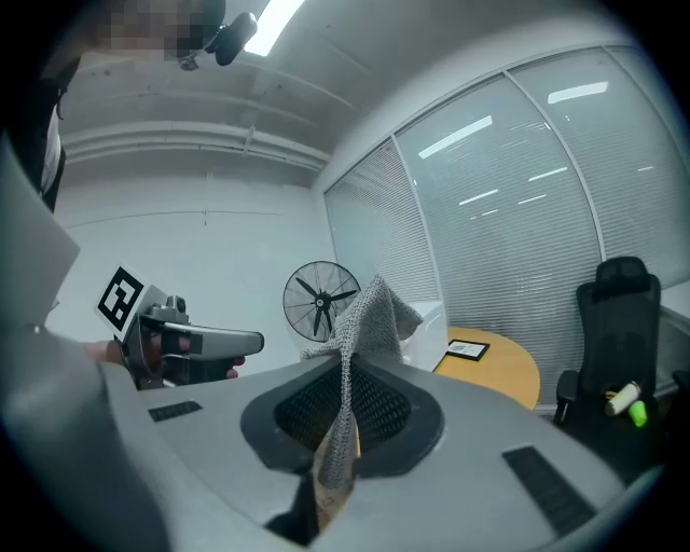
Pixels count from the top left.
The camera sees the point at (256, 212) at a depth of 1.61 m.
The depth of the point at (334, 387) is 0.09 m.
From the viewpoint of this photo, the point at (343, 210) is 1.72 m away.
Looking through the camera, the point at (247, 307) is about 1.42 m away.
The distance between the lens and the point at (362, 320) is 0.11 m.
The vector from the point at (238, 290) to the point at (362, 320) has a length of 1.66 m.
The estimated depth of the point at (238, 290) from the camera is 1.40 m.
